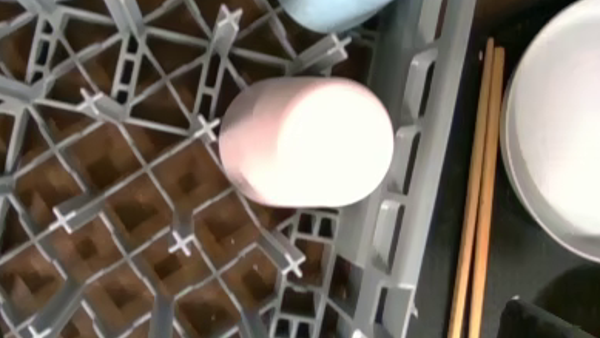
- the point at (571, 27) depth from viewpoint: 36.3 cm.
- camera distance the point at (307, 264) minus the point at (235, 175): 4.6 cm.
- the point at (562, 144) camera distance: 36.9 cm.
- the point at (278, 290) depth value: 31.9 cm.
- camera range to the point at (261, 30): 31.1 cm.
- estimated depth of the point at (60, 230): 29.7 cm.
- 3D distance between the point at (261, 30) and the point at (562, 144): 22.7 cm.
